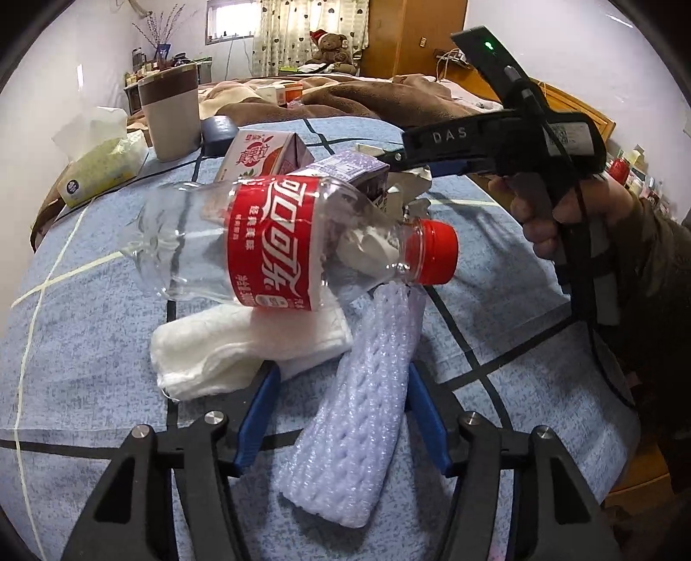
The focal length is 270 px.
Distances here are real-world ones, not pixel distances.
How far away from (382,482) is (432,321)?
9.5cm

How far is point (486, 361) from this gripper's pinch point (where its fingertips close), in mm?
83

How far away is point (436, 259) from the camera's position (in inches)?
3.70

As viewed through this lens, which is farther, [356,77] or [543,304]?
[356,77]

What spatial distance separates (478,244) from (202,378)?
0.700 feet

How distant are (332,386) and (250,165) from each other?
0.14 metres

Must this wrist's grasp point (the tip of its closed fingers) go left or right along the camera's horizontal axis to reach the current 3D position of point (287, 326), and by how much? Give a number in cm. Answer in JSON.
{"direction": "left", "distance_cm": 2.4}

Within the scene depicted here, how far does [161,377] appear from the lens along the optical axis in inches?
3.76

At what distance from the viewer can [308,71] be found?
5.224 ft

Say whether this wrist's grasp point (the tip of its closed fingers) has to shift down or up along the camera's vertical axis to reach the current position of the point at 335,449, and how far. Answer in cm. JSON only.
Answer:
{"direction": "down", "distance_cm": 1.8}

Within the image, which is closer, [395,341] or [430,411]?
[430,411]

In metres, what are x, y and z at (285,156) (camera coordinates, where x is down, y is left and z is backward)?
(-0.083, 0.033, -0.140)

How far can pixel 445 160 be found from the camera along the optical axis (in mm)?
127

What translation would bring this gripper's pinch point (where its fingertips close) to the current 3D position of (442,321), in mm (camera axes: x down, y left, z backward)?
(-20, -59, -18)

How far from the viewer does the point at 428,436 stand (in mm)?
80

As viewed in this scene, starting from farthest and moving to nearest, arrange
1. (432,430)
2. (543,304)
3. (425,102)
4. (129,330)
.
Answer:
(425,102), (543,304), (129,330), (432,430)

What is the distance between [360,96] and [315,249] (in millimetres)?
715

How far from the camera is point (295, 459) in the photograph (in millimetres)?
83

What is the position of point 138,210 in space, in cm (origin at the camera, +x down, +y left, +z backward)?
(-8.6, 20.0, -19.5)

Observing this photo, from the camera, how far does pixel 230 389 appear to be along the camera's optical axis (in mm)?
104

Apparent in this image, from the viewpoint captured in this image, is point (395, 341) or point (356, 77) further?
point (356, 77)

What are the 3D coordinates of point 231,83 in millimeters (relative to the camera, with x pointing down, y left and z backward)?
(-712, 367, -608)

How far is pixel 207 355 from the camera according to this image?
0.11 meters

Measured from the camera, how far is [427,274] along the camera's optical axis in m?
0.10

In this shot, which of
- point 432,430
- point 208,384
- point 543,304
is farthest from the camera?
point 543,304

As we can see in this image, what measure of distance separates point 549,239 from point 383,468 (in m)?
0.16

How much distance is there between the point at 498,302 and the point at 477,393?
7.3cm
